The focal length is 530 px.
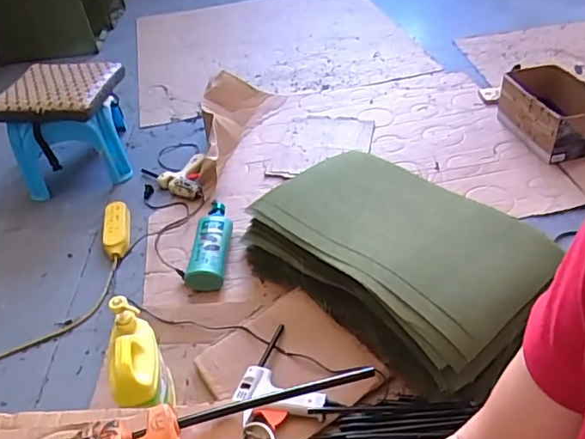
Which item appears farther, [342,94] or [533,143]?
[342,94]

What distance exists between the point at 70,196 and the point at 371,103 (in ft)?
3.149

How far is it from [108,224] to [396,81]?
42.94 inches

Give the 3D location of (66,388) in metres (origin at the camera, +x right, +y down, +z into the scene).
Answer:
(-0.434, 0.326, 1.022)

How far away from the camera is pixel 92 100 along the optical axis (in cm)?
137.2

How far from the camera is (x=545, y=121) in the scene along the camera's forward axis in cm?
141.0

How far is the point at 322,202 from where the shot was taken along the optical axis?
113.3cm

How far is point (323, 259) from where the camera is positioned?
1.018 m

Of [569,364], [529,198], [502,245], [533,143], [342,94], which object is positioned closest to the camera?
[569,364]

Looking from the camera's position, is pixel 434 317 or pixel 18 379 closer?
pixel 434 317

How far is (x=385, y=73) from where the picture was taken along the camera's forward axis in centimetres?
190.0

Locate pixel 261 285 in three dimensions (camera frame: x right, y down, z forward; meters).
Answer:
(-0.068, 0.147, 1.174)

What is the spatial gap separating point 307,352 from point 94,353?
0.436 meters

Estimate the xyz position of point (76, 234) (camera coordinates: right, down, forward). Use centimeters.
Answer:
(-55.4, 4.0, 137.4)

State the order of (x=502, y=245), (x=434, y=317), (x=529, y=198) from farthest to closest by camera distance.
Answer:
(x=529, y=198), (x=502, y=245), (x=434, y=317)

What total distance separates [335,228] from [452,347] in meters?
0.334

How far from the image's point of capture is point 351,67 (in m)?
1.950

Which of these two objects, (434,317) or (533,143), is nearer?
(434,317)

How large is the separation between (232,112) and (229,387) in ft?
3.068

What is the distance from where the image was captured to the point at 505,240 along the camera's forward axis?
99.1cm

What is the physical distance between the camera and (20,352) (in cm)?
109.3

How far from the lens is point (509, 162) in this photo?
1421 mm

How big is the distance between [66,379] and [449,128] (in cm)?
121.5
